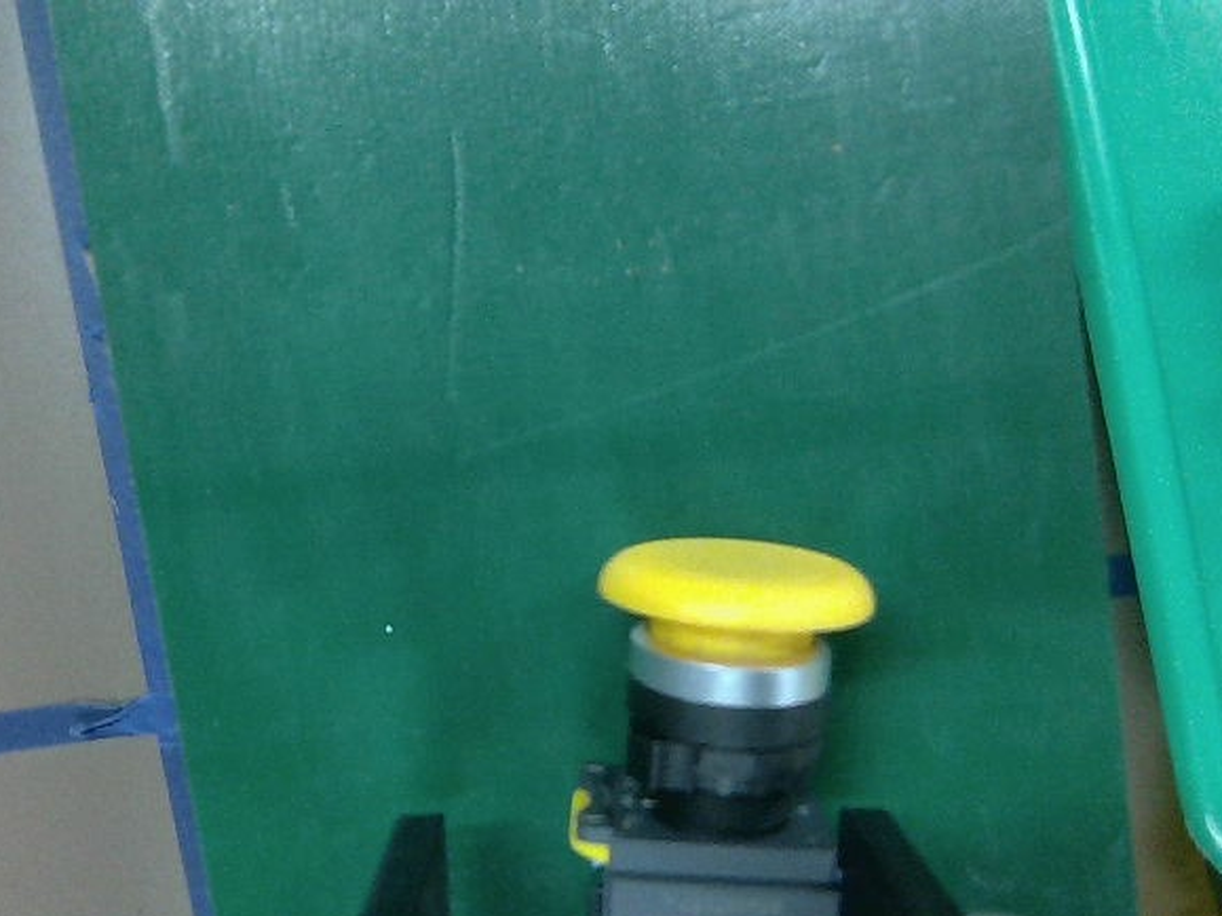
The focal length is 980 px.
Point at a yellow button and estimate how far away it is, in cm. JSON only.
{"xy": [722, 600], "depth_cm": 13.2}
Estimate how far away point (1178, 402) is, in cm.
21.0
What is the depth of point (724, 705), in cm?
13.1
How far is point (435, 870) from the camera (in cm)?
13.7
